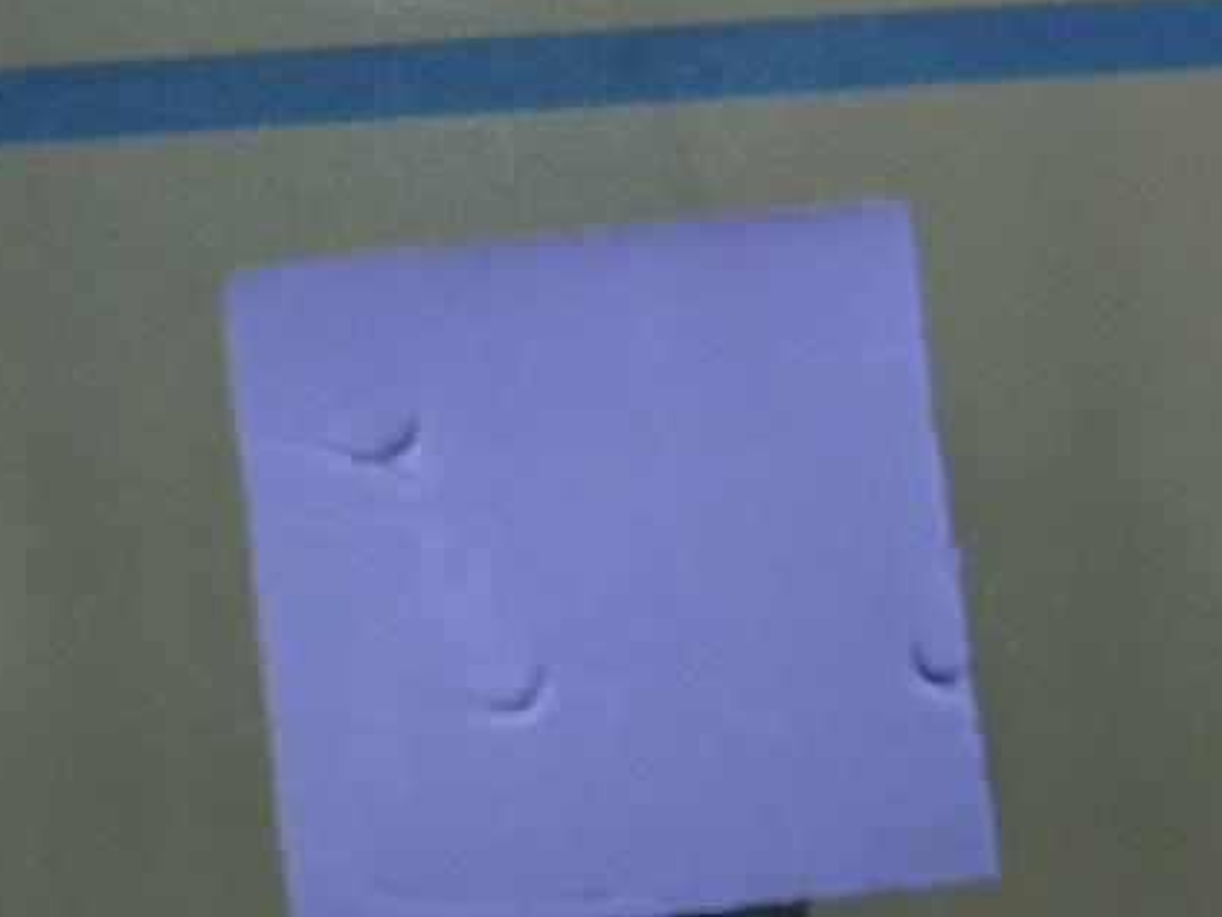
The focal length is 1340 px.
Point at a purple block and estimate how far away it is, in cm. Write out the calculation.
Position in the image: (608, 561)
Edges: (262, 614), (951, 539)
Span in pixels = √((951 − 262)² + (614 − 539)²) = 693 px
Physical span ≈ 6.0 cm
Depth = focal length × physical span ÷ span in pixels = 1340 × 6.0 ÷ 693 = 11.6 cm
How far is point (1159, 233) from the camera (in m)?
0.178
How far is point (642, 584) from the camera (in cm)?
11.6
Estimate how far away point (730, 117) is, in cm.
17.8
